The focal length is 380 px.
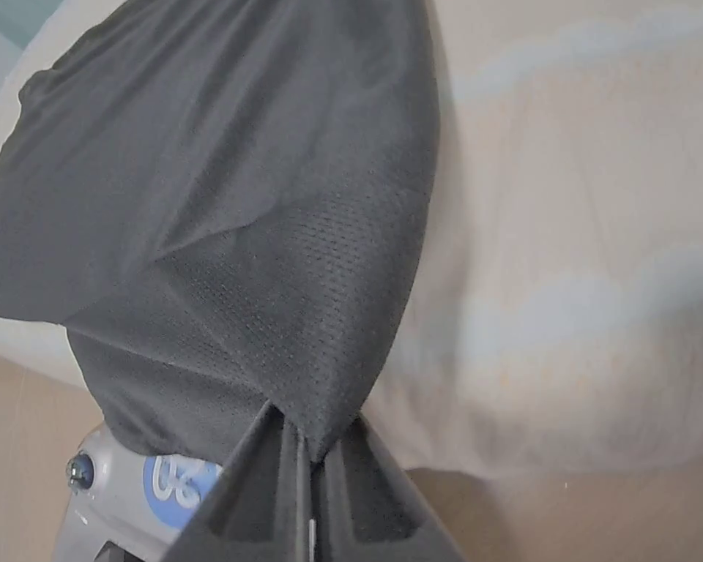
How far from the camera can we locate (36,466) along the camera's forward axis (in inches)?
32.43

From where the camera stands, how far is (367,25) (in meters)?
0.14

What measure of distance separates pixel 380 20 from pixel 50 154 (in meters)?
0.30

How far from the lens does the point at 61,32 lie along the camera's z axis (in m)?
0.53

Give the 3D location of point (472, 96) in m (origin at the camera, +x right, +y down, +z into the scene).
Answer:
(0.042, -0.060, 0.116)

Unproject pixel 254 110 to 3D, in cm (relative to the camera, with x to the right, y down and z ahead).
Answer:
(-4.3, -7.5, 15.3)

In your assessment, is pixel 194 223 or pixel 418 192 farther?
pixel 194 223

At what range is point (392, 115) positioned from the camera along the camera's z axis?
0.11 m

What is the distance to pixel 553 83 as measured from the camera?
0.10m

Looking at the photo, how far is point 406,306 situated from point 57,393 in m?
1.18

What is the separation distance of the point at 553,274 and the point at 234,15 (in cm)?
22.9

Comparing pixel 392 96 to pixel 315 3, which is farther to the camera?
pixel 315 3

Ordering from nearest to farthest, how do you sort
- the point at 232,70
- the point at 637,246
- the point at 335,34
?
the point at 637,246 < the point at 335,34 < the point at 232,70

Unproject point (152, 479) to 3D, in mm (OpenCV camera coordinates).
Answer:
(-181, 199, 323)

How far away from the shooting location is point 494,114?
0.11 metres

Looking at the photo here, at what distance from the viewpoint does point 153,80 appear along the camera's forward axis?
214 millimetres

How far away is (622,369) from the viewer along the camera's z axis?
0.09m

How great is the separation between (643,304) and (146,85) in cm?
28.8

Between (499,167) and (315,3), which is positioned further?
(315,3)

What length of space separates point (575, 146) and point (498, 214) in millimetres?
31

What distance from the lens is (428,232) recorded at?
111 millimetres

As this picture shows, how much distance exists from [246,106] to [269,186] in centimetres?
4.9

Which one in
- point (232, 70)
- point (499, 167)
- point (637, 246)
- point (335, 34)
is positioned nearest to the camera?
point (637, 246)
